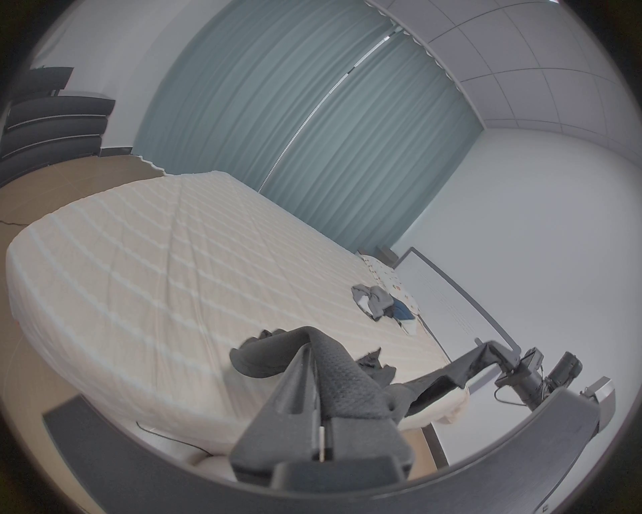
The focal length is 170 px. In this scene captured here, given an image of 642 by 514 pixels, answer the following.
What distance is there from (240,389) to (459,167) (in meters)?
2.75

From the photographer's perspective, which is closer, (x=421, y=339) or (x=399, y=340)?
(x=399, y=340)

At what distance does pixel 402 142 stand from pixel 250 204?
5.477ft

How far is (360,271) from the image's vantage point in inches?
53.91

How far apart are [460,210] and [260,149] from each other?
2.11m

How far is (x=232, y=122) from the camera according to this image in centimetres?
126.6

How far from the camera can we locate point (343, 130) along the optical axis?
1.44 meters

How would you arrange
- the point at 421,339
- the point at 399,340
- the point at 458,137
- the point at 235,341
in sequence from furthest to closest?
the point at 458,137
the point at 421,339
the point at 399,340
the point at 235,341

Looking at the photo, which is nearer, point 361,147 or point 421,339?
point 421,339

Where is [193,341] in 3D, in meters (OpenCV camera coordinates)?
(-0.234, 0.158, 0.257)

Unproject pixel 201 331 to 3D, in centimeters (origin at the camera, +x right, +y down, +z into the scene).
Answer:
(-23.3, 14.7, 28.3)

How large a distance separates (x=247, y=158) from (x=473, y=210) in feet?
7.47

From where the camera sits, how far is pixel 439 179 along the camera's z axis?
1.78m

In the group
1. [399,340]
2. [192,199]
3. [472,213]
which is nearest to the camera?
[192,199]

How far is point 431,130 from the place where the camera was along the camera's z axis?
4.847 feet

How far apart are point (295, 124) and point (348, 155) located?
23.51 inches

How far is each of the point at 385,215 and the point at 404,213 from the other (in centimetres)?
25.4

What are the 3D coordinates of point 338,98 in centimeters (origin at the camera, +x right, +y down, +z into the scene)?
(17.1, -148.9, 128.2)

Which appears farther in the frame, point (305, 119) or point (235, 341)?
point (305, 119)

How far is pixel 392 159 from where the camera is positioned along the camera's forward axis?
1625mm

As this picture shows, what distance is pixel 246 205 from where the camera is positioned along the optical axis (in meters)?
0.95

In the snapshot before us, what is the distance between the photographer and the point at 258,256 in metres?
0.62

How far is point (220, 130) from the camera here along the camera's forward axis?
1.28 m
